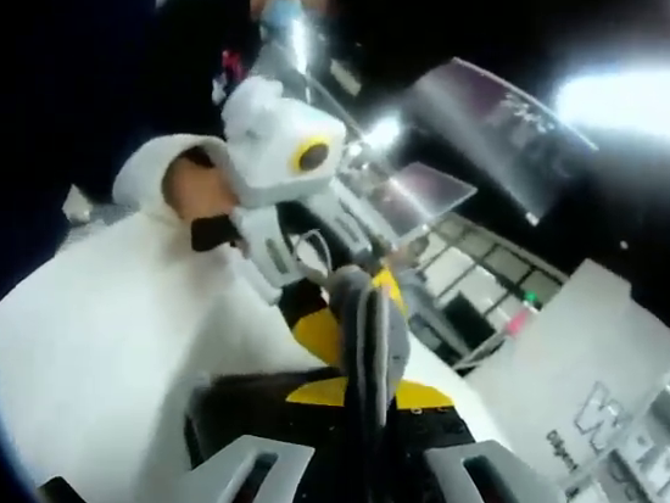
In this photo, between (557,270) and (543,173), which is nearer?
(543,173)

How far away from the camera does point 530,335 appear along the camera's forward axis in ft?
6.639

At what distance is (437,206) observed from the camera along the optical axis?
0.580m

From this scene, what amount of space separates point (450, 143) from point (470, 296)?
12.709 ft

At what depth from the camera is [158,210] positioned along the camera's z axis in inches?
7.27

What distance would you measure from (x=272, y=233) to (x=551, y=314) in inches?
118.08

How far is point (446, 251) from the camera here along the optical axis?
4918mm

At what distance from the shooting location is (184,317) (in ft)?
0.503

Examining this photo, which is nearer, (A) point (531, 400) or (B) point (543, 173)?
(B) point (543, 173)

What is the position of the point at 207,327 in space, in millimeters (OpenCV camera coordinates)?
(-94, 53, 166)

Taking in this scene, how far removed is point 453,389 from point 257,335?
2.216 ft

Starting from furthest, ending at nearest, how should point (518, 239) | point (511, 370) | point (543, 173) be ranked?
point (518, 239) > point (511, 370) > point (543, 173)

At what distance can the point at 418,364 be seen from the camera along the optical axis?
538 millimetres

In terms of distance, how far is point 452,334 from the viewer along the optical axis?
228.5 cm

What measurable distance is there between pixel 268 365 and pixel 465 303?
12.753 ft

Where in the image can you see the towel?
(369, 359)

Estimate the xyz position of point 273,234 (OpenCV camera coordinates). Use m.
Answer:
(-0.041, -0.011, 0.169)

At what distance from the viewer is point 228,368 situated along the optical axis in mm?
154
